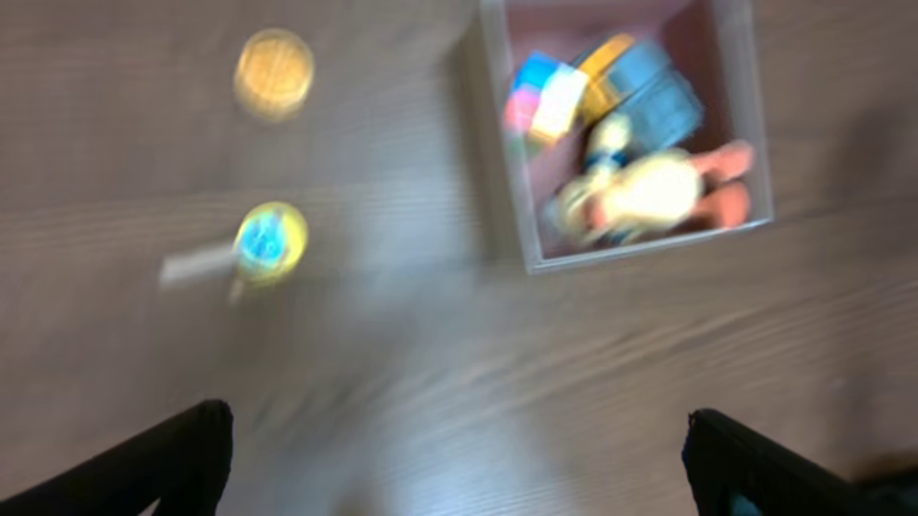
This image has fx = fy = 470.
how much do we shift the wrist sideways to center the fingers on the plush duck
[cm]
right: 12.7
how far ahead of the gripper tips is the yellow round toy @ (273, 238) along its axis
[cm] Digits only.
24.2
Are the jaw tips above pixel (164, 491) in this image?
yes
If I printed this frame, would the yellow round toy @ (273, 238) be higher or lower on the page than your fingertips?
higher
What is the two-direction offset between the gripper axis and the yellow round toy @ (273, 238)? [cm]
left: 13.7, then down: 6.4
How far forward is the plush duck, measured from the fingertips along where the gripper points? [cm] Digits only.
27.0
